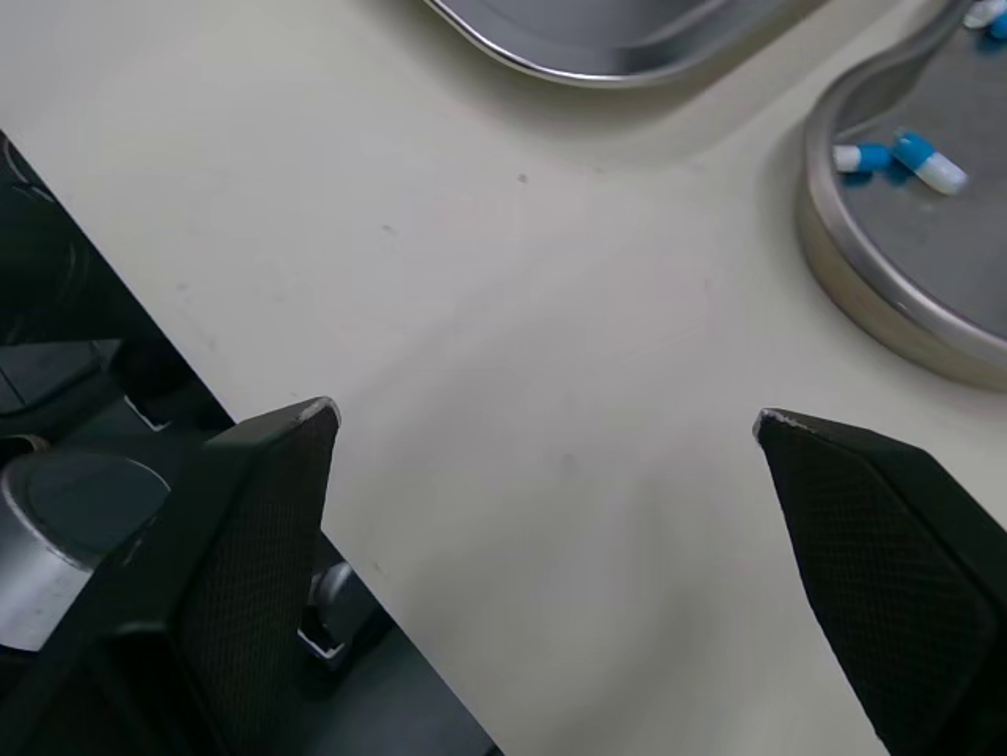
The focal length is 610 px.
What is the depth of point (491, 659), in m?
0.137
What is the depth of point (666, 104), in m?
0.189
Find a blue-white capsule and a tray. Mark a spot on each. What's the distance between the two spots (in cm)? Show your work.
Blue-white capsule: at (910, 150), depth ≈ 17.3 cm
Tray: at (924, 255), depth ≈ 17.1 cm
Gap in the image plane ≈ 3.1 cm
Depth gap = 17.3 - 17.1 = 0.2 cm
Straight-line distance = √(gap in the image plane² + depth gap²) = √(3.1² + 0.2²) = 3.1 cm
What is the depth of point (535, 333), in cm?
16.5
